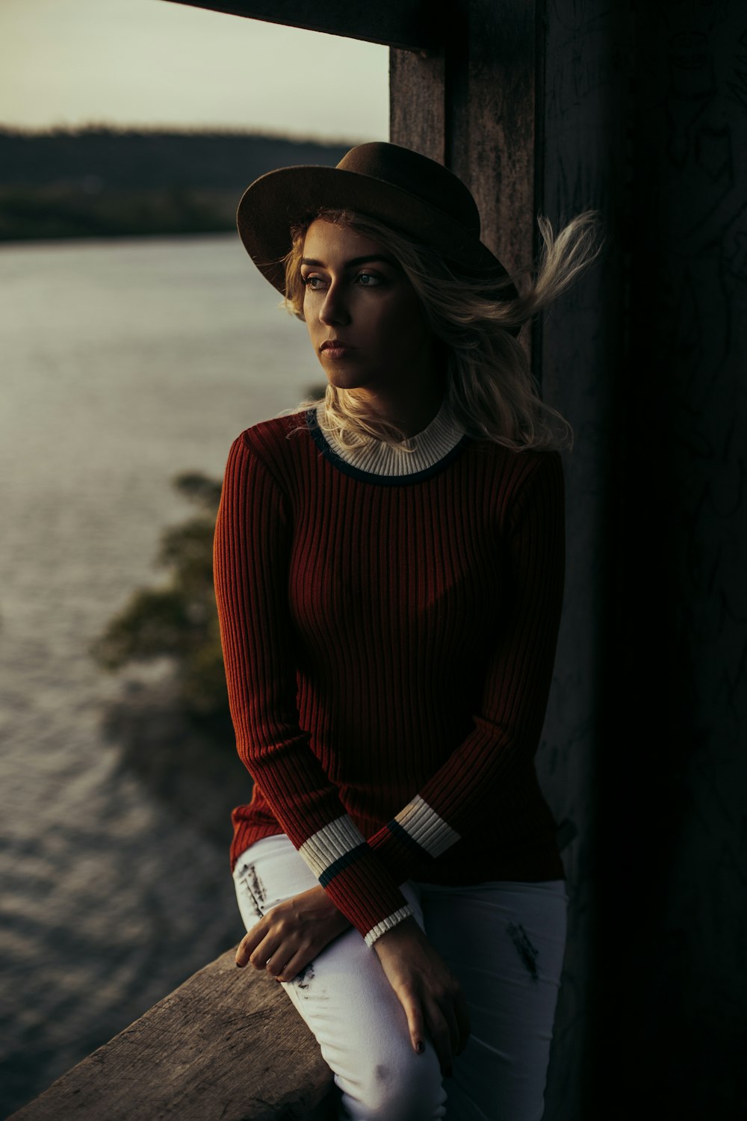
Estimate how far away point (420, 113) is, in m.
1.838
